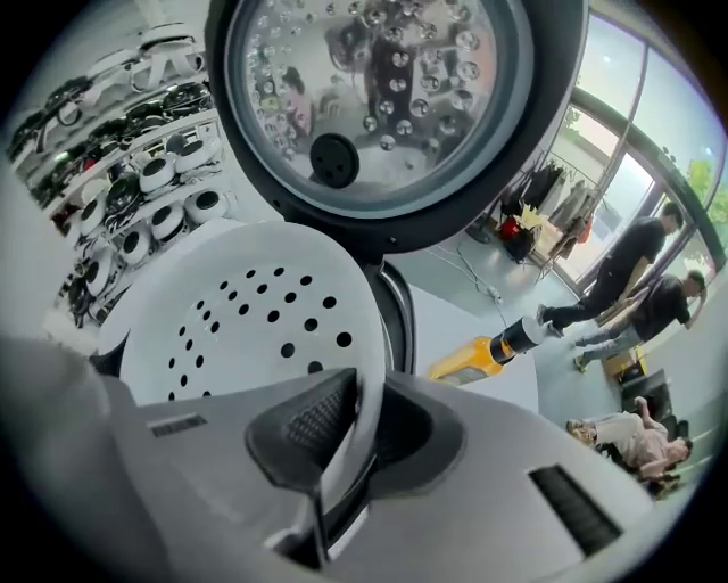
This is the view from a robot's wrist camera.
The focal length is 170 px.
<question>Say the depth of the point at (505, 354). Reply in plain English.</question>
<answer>That's 159 mm.</answer>
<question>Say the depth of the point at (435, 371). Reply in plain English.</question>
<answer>That's 281 mm.</answer>
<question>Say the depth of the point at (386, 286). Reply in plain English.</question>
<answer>That's 177 mm.</answer>
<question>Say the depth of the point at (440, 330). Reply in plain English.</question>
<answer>That's 357 mm.</answer>
